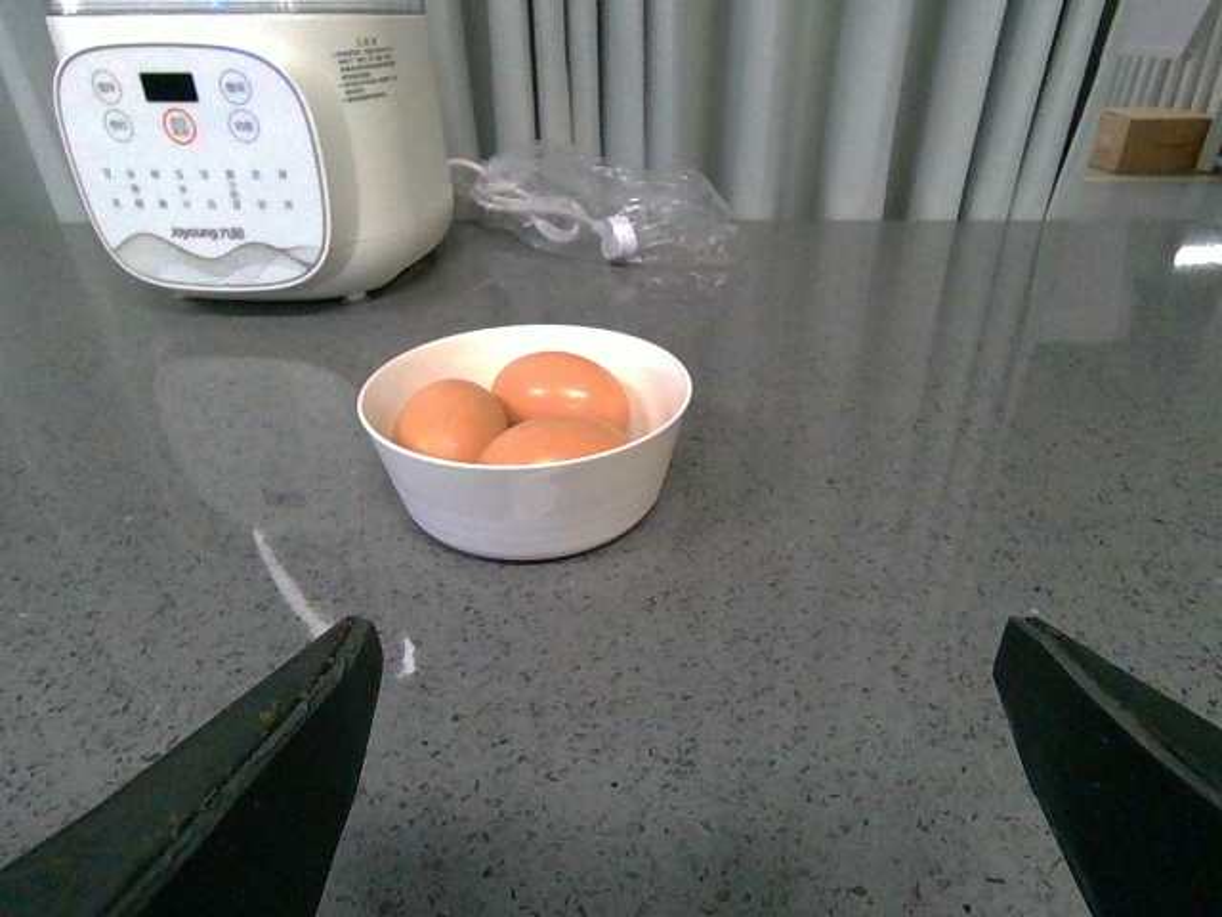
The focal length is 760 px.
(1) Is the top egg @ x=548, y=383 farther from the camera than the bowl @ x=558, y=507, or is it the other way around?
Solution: Of the top egg @ x=548, y=383 and the bowl @ x=558, y=507, the one with the larger depth is the top egg.
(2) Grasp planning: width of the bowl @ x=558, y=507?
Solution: The estimated width of the bowl @ x=558, y=507 is 9.6 cm.
